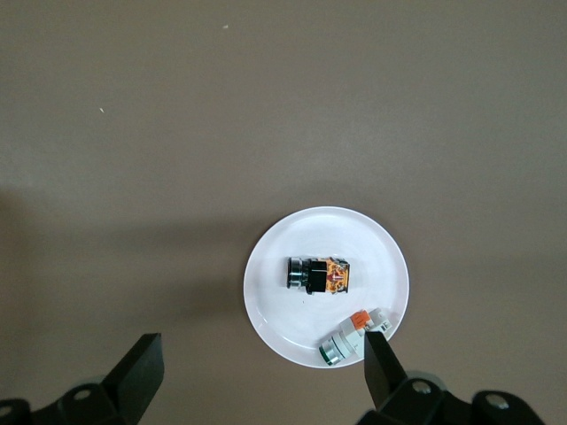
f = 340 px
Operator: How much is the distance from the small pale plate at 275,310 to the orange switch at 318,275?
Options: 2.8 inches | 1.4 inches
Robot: 2.8 inches
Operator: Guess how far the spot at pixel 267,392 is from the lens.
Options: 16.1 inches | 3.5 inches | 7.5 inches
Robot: 16.1 inches
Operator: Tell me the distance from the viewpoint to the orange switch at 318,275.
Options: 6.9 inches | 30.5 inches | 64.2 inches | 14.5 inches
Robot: 14.5 inches
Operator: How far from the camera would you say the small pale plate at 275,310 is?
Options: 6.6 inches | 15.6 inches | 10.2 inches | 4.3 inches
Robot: 15.6 inches
